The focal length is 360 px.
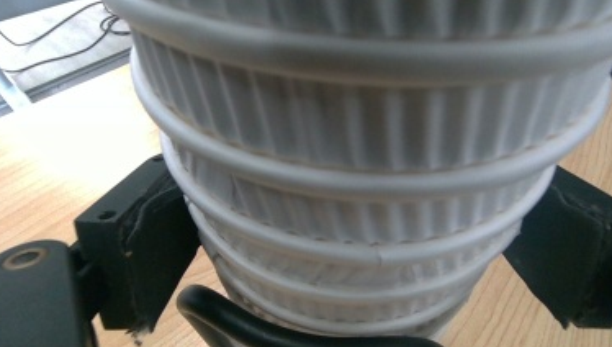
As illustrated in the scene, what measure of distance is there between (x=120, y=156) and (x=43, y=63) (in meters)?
1.73

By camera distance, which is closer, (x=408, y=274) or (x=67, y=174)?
(x=408, y=274)

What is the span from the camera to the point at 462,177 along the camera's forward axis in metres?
0.04

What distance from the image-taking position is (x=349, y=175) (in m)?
0.04

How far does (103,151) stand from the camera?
0.31 meters

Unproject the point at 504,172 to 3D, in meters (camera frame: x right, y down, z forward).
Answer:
(0.024, 0.000, 0.041)

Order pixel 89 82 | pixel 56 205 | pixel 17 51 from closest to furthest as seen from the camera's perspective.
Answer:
pixel 56 205
pixel 89 82
pixel 17 51

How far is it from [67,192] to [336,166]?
0.30 metres

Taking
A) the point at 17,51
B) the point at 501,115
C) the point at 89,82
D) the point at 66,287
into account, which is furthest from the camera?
the point at 17,51

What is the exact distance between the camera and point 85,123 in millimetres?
333

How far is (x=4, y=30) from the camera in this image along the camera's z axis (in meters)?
1.80

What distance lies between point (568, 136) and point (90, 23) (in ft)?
7.50

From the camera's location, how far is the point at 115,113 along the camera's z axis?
34.2 cm

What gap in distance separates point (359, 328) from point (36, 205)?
290mm

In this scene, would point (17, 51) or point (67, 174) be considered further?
point (17, 51)

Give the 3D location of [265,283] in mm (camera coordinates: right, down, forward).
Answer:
(-7, 19, 61)

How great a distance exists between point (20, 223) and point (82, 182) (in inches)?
1.82

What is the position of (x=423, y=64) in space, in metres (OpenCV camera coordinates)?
(0.011, -0.010, 0.033)

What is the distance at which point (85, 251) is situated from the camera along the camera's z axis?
0.07 meters

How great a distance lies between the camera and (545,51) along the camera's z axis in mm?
33

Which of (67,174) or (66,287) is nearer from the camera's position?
(66,287)

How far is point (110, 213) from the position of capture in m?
0.07

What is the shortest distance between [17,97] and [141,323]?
1.73m
